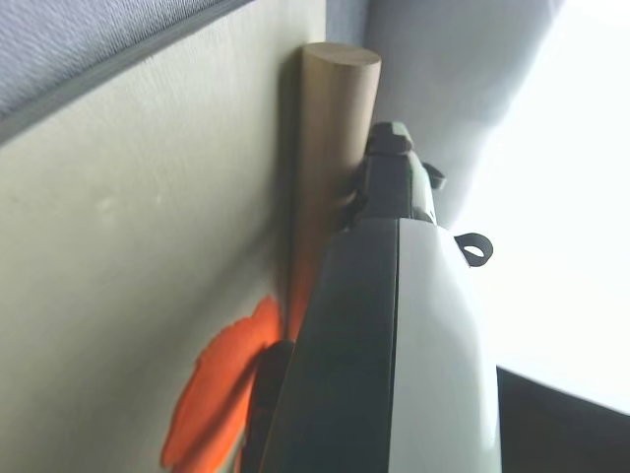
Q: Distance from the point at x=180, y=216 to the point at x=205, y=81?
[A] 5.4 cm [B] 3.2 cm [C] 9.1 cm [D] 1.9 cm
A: B
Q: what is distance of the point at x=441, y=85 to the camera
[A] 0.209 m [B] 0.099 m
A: A
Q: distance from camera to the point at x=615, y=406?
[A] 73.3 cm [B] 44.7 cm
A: B
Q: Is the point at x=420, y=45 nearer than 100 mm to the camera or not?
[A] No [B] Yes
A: A
